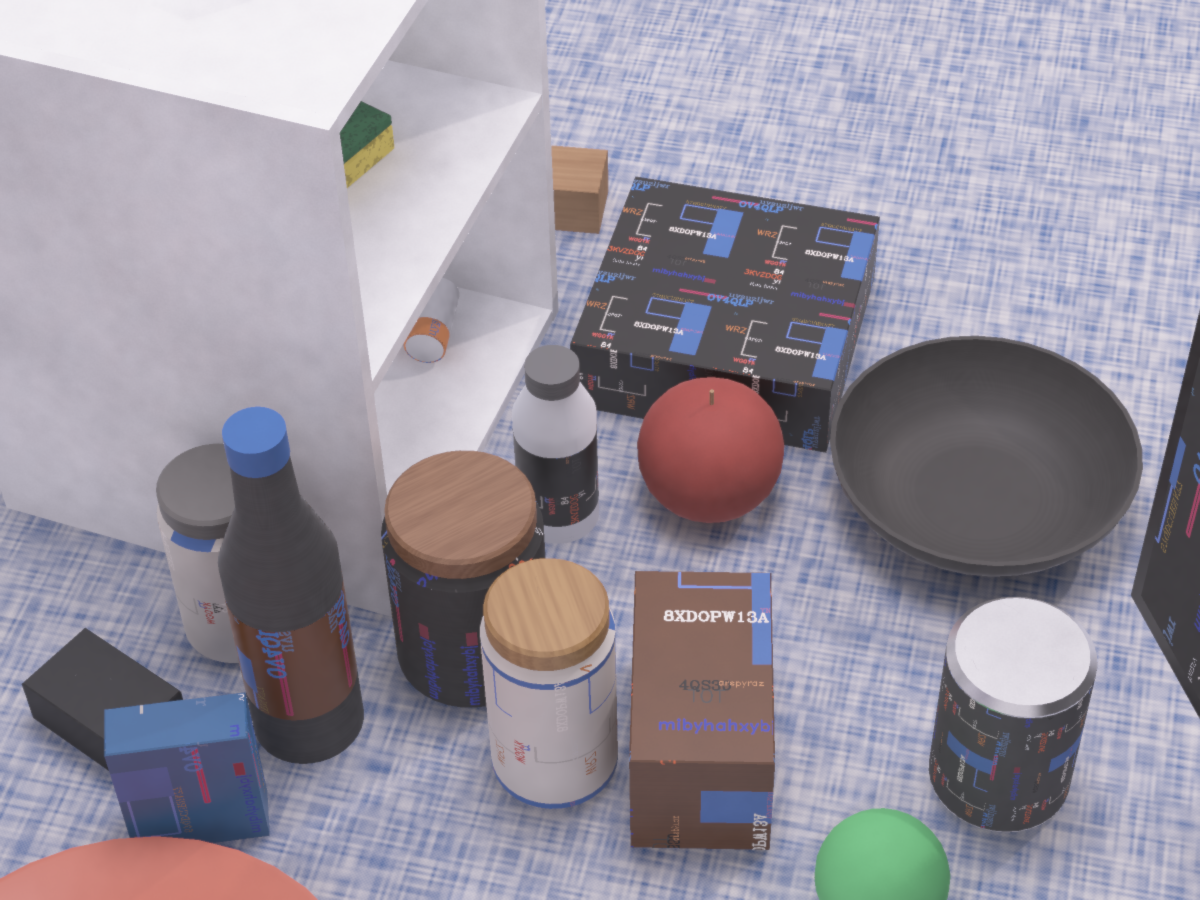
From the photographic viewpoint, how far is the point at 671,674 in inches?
46.52

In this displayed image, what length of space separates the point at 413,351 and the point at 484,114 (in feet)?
0.57

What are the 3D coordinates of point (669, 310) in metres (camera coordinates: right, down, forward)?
(0.041, -0.083, 1.391)

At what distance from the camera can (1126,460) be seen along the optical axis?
52.51 inches

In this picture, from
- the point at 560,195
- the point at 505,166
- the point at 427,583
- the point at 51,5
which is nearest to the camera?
the point at 51,5

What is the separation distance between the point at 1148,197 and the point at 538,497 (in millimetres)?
490

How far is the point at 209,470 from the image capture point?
4.012 feet

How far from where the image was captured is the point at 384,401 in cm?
140.8

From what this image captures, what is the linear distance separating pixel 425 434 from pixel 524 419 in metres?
0.12

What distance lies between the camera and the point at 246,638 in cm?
117.2

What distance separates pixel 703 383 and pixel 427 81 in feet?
0.77

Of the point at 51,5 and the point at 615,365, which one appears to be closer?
the point at 51,5

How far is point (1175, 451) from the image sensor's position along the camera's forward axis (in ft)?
3.39

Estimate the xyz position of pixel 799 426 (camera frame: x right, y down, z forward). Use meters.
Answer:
(0.118, -0.014, 1.375)

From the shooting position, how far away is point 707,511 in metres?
1.31

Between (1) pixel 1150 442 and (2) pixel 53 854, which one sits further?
(1) pixel 1150 442

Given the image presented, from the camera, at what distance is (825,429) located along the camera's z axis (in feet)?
4.50
